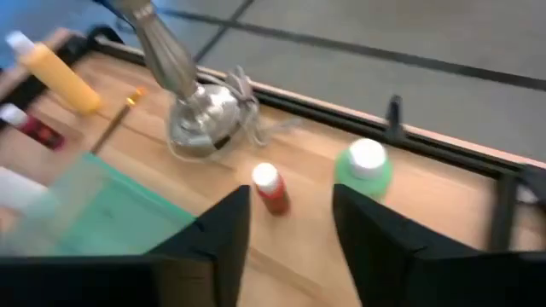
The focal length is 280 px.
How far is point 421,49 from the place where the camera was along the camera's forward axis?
1627 millimetres

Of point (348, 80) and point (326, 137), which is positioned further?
point (348, 80)

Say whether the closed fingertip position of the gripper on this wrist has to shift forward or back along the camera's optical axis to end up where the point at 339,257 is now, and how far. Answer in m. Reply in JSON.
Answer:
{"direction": "forward", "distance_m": 0.229}

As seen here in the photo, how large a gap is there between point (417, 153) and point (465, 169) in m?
0.061

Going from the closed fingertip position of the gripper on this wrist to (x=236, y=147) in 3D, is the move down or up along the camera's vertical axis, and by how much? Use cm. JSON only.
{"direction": "up", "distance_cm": 2.6}

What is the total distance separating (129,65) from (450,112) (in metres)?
1.434

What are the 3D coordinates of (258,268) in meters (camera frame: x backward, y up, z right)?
(-0.348, -0.148, -0.016)

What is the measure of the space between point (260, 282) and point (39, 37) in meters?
3.131

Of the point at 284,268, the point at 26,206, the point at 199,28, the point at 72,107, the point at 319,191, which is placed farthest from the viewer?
the point at 199,28

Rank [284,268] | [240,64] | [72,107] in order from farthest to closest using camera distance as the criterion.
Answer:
[240,64], [72,107], [284,268]

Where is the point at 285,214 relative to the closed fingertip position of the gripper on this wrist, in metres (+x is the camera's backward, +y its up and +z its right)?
(-0.268, -0.068, 0.009)

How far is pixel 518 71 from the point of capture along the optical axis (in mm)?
1426

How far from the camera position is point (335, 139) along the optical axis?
16.68 inches

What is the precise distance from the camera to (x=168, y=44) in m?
0.331

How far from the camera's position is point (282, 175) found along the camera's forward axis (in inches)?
16.10

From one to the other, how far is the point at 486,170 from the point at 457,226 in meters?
0.086

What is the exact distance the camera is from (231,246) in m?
0.072

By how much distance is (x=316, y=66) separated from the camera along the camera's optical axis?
1.707 metres

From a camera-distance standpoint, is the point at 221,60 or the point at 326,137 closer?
the point at 326,137

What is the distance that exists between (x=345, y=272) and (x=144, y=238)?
0.281 metres

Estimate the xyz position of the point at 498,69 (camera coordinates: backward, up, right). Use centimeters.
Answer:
(-145.4, 43.8, 121.5)

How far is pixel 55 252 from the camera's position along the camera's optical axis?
0.409 meters

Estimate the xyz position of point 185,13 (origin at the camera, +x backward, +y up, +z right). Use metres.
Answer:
(-2.300, 1.163, -0.720)

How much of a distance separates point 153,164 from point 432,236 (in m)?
0.463

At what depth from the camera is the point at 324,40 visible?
1815 mm

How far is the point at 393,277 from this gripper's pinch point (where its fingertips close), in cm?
5.0

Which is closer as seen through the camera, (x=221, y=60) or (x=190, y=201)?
(x=190, y=201)
